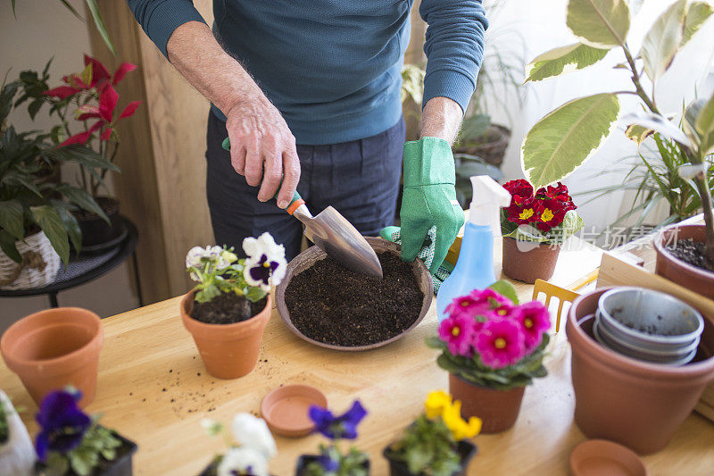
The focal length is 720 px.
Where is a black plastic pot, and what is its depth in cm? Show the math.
Pixel: (113, 464)
Opposite edges: (37, 473), (133, 456)
Apparent size = sqrt((133 - 37)^2 + (473 - 456)^2) = 97 px
Physical size: about 10.8 cm
Distance = focal length * physical size / apparent size = 720 * 10.8 / 97 = 80.2 cm
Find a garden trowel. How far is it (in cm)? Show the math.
Pixel: (334, 235)
Opposite edges: (223, 144), (380, 274)
Apparent size = sqrt((380 - 223)^2 + (274 - 144)^2) = 204 px
Physical size: about 32.0 cm
Distance = focal length * physical size / apparent size = 720 * 32.0 / 204 = 112.9 cm
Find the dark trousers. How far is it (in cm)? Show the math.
Pixel: (319, 187)
Opposite edges: (208, 202), (399, 175)
Apparent size = sqrt((399 - 208)^2 + (202 - 175)^2) = 193 px
Physical size: about 38.4 cm
Distance = focal length * physical size / apparent size = 720 * 38.4 / 193 = 143.3 cm
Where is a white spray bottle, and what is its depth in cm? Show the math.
Pixel: (476, 243)
Opposite edges: (440, 321), (495, 182)
Apparent size = sqrt((495 - 440)^2 + (321 - 182)^2) = 149 px
Physical size: about 20.7 cm
Distance = focal length * physical size / apparent size = 720 * 20.7 / 149 = 100.0 cm
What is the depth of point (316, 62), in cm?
128.1
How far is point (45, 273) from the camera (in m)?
1.52
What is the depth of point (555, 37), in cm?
192.2
